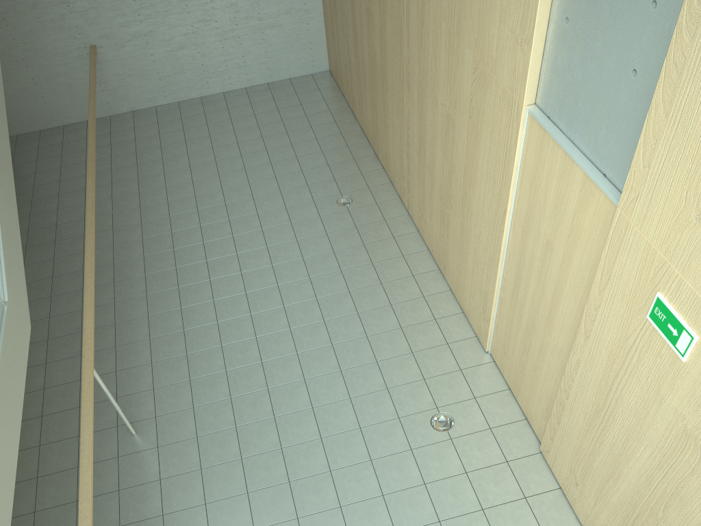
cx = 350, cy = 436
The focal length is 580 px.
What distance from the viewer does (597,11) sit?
8.64 feet

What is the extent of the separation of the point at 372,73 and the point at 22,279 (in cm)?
453

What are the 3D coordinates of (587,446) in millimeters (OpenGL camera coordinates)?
(1478, -56, -3624)

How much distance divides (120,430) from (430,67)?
12.6 feet

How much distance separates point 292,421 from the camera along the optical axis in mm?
4745

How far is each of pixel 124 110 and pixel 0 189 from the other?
552cm

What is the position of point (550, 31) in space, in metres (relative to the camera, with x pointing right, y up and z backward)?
(1.04, 2.11, -3.02)

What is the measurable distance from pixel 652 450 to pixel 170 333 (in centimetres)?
423

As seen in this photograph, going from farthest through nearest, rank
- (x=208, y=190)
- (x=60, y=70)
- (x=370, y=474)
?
(x=60, y=70), (x=208, y=190), (x=370, y=474)

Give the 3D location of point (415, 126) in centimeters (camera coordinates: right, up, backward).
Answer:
(59, 283, -530)

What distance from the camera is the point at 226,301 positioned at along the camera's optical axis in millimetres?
5666

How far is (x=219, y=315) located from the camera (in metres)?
5.56

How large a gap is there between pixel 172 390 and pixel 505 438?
9.28 feet

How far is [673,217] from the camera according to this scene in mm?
2395

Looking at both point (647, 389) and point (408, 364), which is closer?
point (647, 389)

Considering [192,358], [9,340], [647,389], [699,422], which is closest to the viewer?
[699,422]

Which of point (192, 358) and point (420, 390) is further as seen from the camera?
point (192, 358)

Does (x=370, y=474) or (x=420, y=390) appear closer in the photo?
(x=370, y=474)

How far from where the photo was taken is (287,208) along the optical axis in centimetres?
649

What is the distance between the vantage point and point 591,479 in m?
3.68

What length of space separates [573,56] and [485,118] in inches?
40.2

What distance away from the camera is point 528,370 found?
428 centimetres

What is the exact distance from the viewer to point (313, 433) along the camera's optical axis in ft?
15.3
